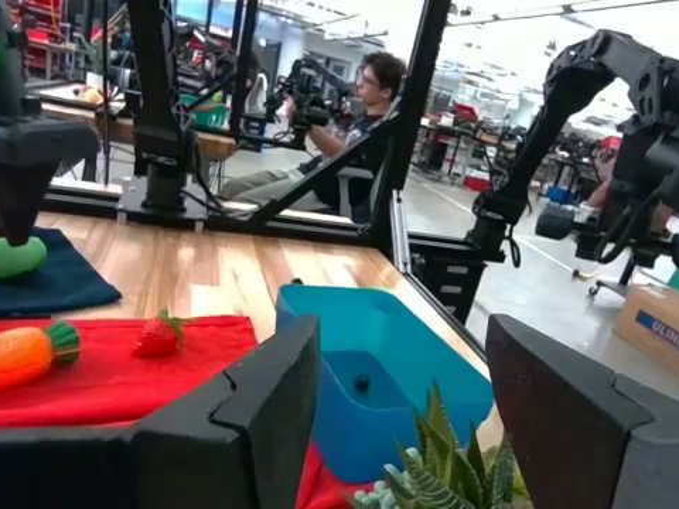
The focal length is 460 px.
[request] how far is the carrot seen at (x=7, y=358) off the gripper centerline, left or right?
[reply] 26.0cm left
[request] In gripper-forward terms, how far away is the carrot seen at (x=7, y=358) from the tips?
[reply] roughly 17.3cm
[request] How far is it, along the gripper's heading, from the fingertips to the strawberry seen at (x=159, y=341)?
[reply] roughly 25.0cm
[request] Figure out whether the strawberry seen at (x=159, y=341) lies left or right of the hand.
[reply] left
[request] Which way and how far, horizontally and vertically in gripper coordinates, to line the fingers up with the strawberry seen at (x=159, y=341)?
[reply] 19.4cm left and 14.7cm down
